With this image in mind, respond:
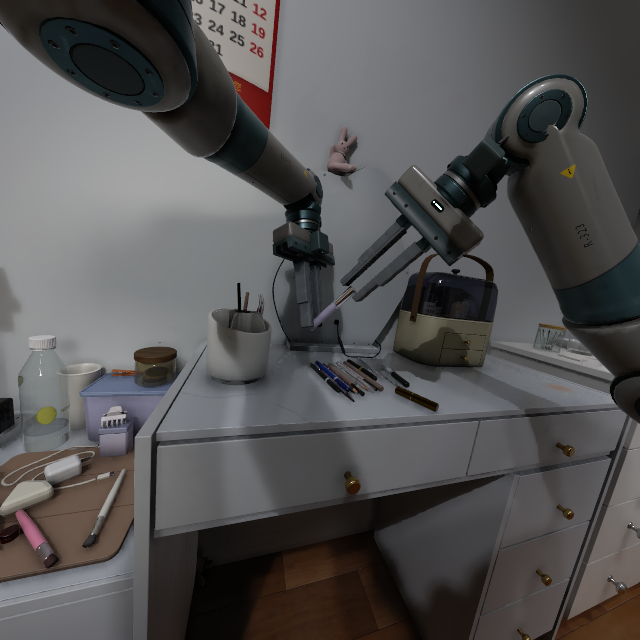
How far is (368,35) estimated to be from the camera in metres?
0.598

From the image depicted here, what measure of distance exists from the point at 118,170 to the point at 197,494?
0.648 m

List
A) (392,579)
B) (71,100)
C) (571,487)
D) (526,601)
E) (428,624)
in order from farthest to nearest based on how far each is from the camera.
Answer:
1. (392,579)
2. (428,624)
3. (526,601)
4. (571,487)
5. (71,100)

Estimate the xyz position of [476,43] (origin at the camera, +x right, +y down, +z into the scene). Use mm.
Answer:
(465, -821, 687)

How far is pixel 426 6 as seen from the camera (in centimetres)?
62.7

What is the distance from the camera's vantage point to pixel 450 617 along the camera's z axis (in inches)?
22.43

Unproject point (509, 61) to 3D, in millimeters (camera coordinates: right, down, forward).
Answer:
(597, -815, 729)

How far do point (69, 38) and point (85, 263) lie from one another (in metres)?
0.544

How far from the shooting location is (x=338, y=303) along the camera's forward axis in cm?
38.9

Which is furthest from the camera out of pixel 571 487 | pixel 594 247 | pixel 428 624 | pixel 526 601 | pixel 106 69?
pixel 428 624

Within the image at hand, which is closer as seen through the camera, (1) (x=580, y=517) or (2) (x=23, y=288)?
(2) (x=23, y=288)

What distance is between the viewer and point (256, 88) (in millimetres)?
536

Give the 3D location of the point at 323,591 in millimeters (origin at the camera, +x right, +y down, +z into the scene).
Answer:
(11, 843, 718)

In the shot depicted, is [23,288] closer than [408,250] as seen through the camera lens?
No

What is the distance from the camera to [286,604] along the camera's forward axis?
67.9 cm

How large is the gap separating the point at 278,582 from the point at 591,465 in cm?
92.6

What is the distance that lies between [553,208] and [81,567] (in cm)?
68.9

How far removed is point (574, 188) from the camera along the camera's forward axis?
229 mm

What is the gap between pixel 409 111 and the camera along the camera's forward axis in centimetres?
66.5

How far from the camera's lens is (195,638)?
595 mm

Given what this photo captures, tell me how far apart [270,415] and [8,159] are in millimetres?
713

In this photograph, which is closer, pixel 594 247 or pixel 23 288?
pixel 594 247

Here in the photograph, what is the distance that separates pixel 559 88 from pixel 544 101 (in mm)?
12
